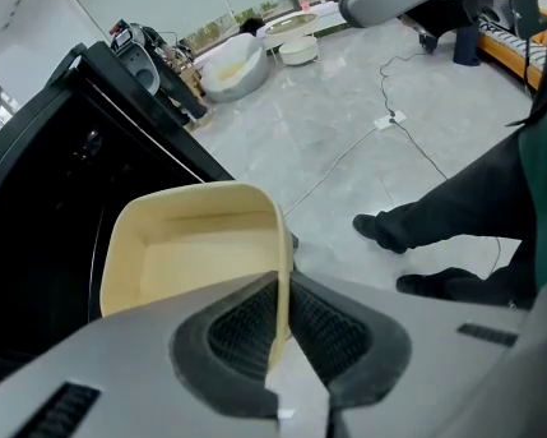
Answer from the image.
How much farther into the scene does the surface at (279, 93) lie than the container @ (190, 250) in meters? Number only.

1.45

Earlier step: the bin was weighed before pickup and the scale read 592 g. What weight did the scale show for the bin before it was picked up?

592 g

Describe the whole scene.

A grey gripper with black textured fingers is holding the rim of an empty, pale plastic bin next to a large black object. A person in dark trousers and shoes stands to the right on a shiny grey tiled floor, with a cable and a white power strip lying nearby. Farther back are a pale rounded seat, a small round table and other equipment.

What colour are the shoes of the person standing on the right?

Black

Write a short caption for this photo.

A gripper holds an empty cream-coloured bin beside a black cabinet-like object in a room with a pale tiled floor.

